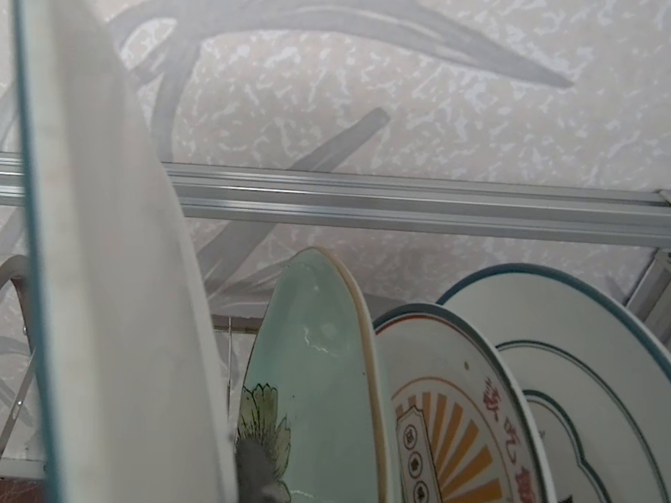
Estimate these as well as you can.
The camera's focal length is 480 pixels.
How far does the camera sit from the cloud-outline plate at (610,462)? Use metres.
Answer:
Estimated at 0.236 m.
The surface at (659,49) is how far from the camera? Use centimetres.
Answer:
Roughly 41.1 cm from the viewpoint.
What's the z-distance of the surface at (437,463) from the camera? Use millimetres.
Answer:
It's 259 mm away.
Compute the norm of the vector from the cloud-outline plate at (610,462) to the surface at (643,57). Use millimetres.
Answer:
I'd say 296 mm.
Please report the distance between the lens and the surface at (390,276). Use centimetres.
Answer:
The surface at (390,276) sits about 50.2 cm away.
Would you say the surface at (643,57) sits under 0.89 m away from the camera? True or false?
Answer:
true
